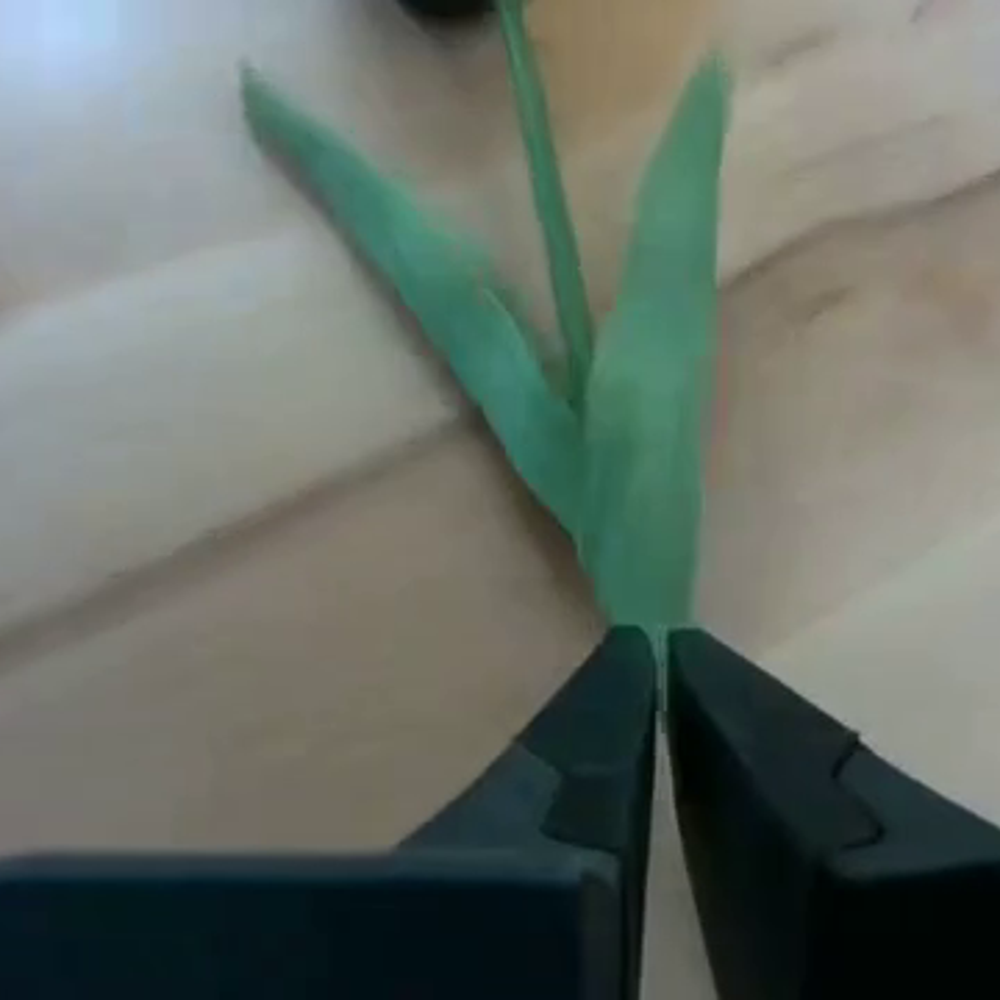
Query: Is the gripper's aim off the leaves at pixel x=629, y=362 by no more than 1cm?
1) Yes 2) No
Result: 2) No
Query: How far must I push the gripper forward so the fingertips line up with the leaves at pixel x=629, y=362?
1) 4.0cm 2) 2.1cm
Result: 1) 4.0cm
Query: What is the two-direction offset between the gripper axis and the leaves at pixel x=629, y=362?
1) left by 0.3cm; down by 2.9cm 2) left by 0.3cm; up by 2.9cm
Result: 2) left by 0.3cm; up by 2.9cm
